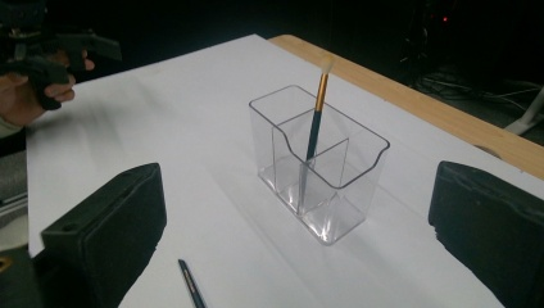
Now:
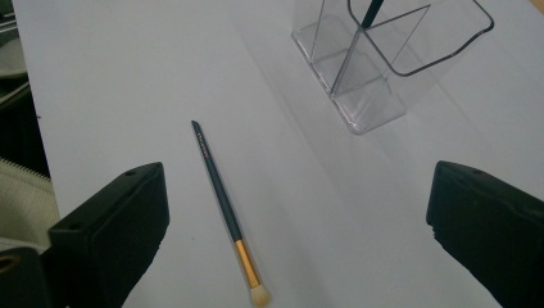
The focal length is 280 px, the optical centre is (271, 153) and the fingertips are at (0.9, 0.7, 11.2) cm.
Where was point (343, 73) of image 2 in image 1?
[302, 197]
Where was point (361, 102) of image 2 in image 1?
[325, 216]
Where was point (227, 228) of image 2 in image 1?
out of view
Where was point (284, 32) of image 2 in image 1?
[251, 173]
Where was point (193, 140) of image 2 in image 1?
[180, 278]
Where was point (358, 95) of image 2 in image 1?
[321, 211]
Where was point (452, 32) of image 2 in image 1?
[369, 151]
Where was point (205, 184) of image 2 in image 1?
out of view
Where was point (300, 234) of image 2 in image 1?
out of view
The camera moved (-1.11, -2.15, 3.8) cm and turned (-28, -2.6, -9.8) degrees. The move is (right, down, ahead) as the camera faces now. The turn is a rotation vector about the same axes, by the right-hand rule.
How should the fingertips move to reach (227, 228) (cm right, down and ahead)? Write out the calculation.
Match in image 1: out of view, so can't triangulate
Depth by eye ≈ 21.5 cm
Right of the camera = (x - centre x) · depth / focal length = (227 - 271) · 21.5 / 280 = -3.4 cm
Down from the camera = (y - centre y) · depth / focal length = (228 - 153) · 21.5 / 280 = 5.8 cm
Offset = (right, down, depth) - fingertips = (-3.4, 5.8, 21.5) - (0.9, 0.7, 11.2) = (-4.3, 5.1, 10.3) cm
Between the fingers? no
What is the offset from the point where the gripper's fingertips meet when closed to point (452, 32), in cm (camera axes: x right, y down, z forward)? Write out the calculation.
Match in image 1: (369, 151)
Lens distortion: small
Corrected for the turn = (369, 151) rotated by (28, 2.6, 9.8) degrees = (408, 23)
Parallax in x = 408 - 452 = -44 px
Pixels from centre = 408 - 271 = 137 px
Depth = (focal length · move right - pixels from centre · move ahead) / parallax = (280 · (-1.11) - 137 · 3.8) / (-44) = (-310.8 - 520.6) / (-44) = -831.4 / (-44) = 18.9 cm
Right of the camera ≈ 12.3 cm
Down from the camera ≈ -8.3 cm
Offset = (right, down, depth) - fingertips = (12.3, -8.3, 18.9) - (0.9, 0.7, 11.2) = (11.4, -9.0, 7.7) cm
Between the fingers? no
